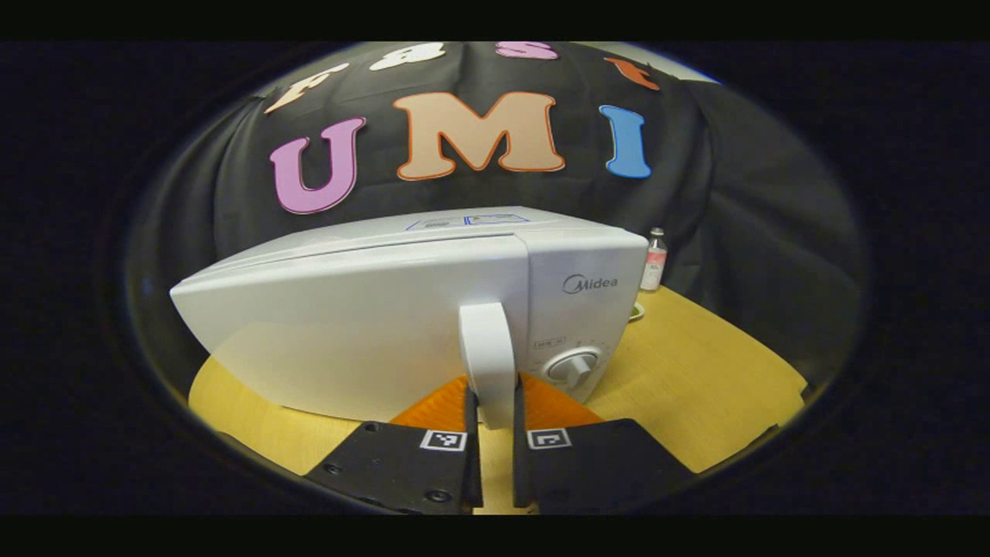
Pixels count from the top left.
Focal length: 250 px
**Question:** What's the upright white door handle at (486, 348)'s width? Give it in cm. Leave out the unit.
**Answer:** 2.2

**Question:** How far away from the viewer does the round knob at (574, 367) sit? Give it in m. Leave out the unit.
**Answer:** 0.147

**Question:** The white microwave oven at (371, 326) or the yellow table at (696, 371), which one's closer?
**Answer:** white microwave oven

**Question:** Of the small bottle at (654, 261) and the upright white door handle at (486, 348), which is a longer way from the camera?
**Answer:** small bottle

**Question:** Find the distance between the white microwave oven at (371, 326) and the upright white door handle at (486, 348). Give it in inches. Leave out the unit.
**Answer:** 2.6

